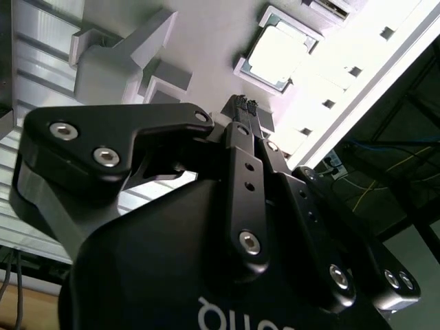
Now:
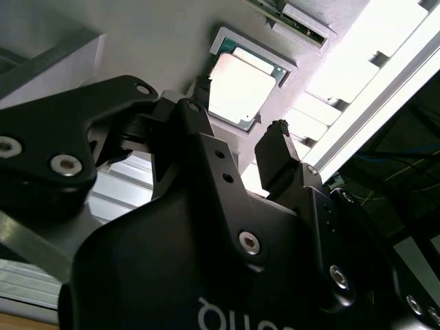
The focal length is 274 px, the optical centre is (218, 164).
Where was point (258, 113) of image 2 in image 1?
[290, 77]
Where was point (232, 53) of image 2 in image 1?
[275, 26]
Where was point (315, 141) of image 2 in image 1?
[333, 103]
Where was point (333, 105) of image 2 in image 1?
[349, 72]
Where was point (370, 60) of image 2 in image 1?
[380, 34]
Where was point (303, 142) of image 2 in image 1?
[324, 104]
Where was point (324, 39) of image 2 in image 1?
[347, 14]
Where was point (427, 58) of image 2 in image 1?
[424, 31]
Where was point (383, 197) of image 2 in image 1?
[385, 187]
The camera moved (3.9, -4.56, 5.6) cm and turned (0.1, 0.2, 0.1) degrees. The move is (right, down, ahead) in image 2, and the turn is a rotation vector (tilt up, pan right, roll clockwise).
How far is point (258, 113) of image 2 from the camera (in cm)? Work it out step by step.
Same point in image 1: (290, 77)
Lens distortion: small
Corrected for the turn = (290, 77) rotated by (-0.1, -0.2, -0.1) degrees = (289, 77)
Shift in y = 77 - 113 = -36 px
Pixels from centre = 77 - 164 = -87 px
Depth = (focal length * move down - pixels from centre * move ahead) / shift = (274 * (-4.56) - (-87) * 5.6) / (-36) = (-1249.44 - (-487.2)) / (-36) = -762.24 / (-36) = 21.2 cm
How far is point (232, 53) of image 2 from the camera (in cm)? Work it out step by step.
Same point in image 1: (275, 26)
Lens distortion: small
Corrected for the turn = (275, 26) rotated by (-0.1, -0.2, -0.1) degrees = (274, 27)
Shift in x = 274 - 232 = 42 px
Pixels from centre = 274 - 218 = 56 px
Depth = (focal length * move right - pixels from centre * move ahead) / shift = (274 * 3.9 - 56 * 5.6) / 42 = (1068.6 - 313.6) / 42 = 755 / 42 = 18.0 cm
